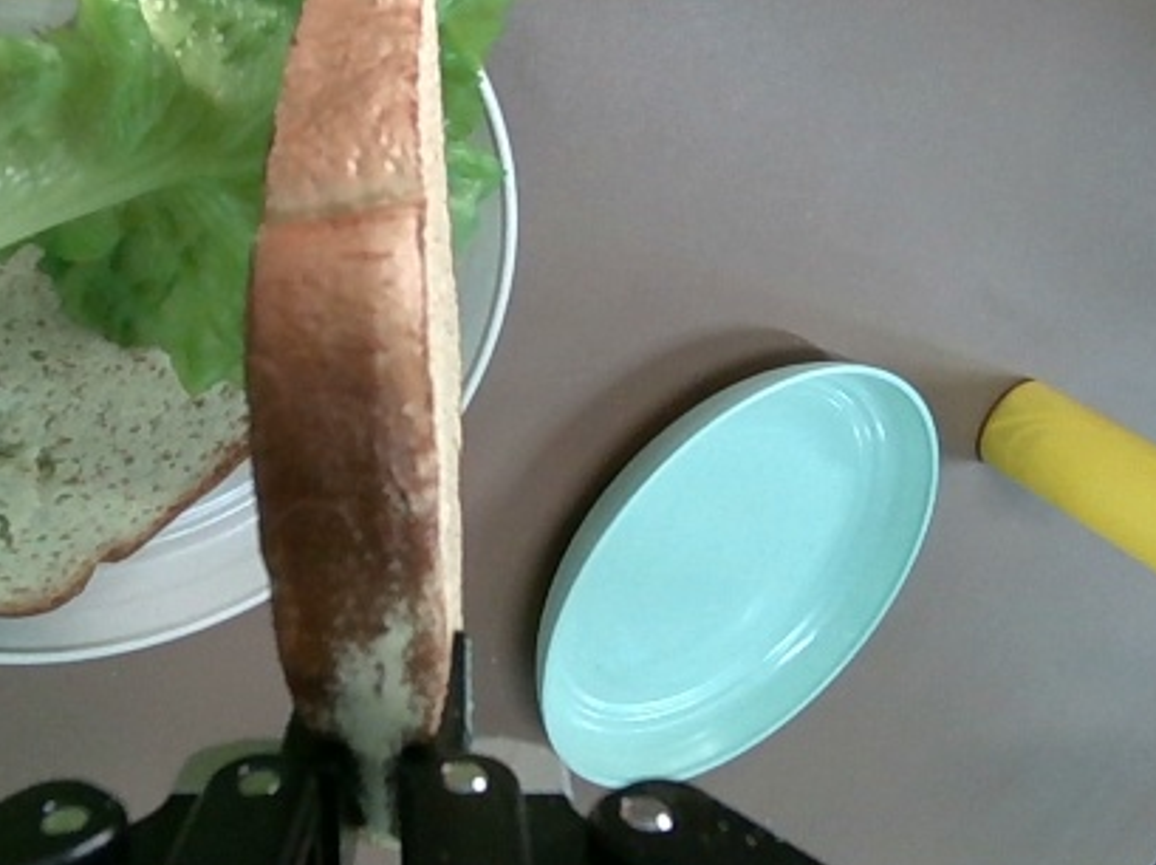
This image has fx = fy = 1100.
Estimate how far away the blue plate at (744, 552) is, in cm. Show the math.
True size ≈ 20.1 cm
Opposite edges: (555, 747), (911, 391)
Size in the image = √((911 − 555)² + (747 − 391)²) = 503 px
Distance = focal length × true size ÷ size in the image = 1100 × 20.1 ÷ 503 = 44.0 cm
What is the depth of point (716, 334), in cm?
40.3
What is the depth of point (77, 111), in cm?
20.0
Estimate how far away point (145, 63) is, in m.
0.205
